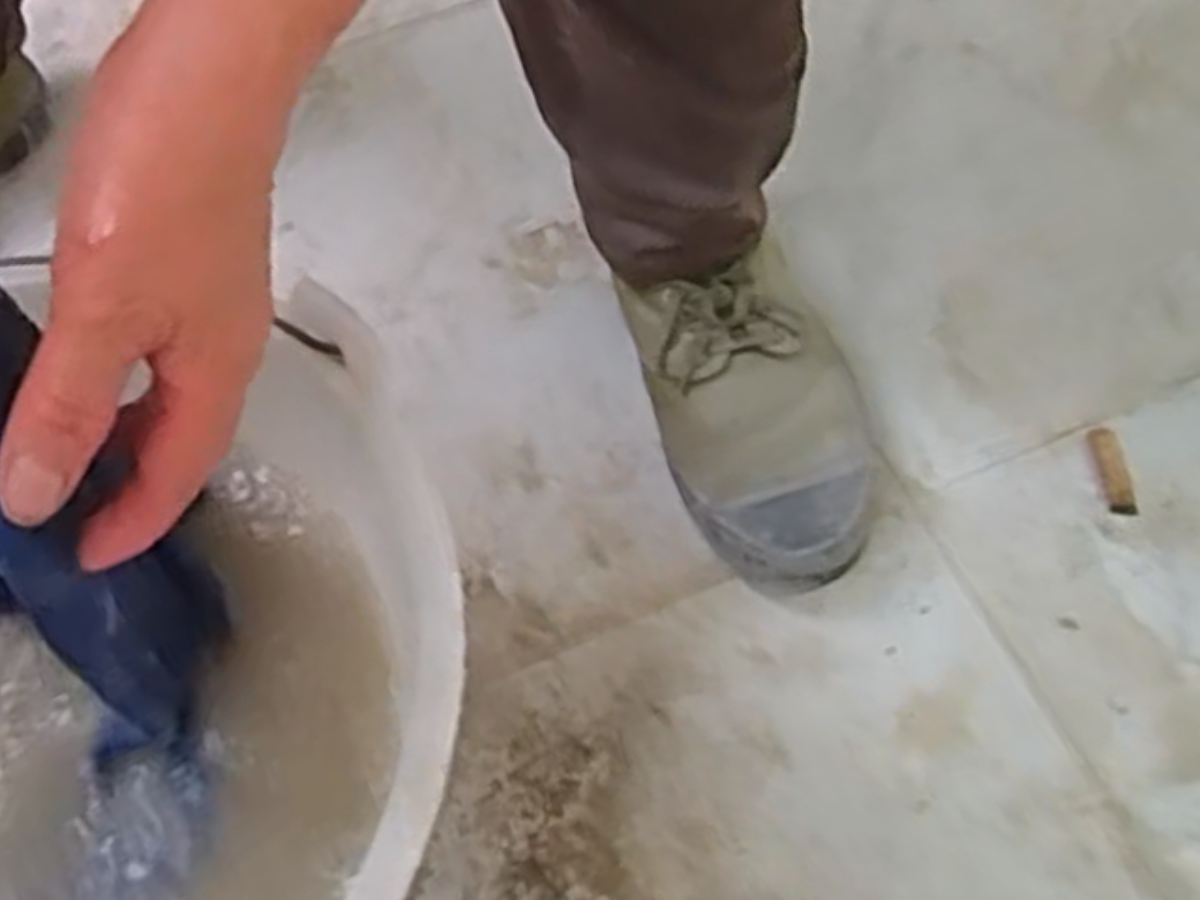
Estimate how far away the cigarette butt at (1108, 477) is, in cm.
62.4
